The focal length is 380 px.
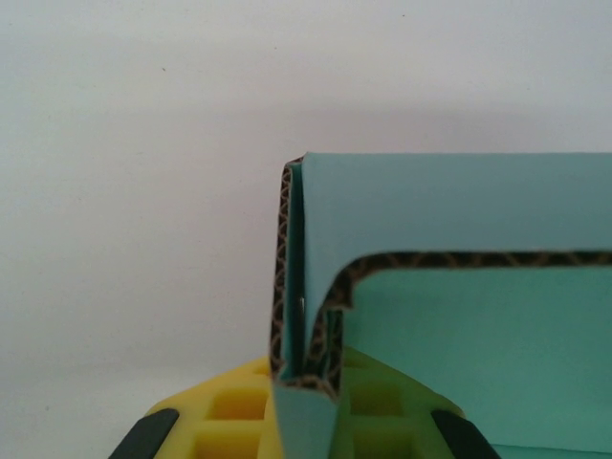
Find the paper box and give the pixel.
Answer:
[459, 210]

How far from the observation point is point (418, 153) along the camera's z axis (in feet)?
0.82

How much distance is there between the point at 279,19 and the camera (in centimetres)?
28.0

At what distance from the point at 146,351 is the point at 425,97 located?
245mm

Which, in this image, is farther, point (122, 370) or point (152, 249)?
point (152, 249)

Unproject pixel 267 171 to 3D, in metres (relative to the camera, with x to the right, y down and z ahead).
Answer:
(-0.021, -0.035, 0.226)

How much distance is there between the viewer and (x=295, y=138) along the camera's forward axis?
9.42 inches

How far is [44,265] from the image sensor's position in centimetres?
18.4

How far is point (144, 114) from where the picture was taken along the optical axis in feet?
0.75

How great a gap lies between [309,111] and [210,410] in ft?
0.71

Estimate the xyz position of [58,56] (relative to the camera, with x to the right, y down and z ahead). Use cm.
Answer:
(-15.3, -10.9, 23.3)

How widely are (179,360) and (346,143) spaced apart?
16.1cm

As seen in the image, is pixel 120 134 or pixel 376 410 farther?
pixel 120 134

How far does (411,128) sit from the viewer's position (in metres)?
0.26

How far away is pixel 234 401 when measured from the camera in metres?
0.07

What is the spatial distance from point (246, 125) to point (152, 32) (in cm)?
9.8

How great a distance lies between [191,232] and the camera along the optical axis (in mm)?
203

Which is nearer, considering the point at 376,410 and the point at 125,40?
the point at 376,410
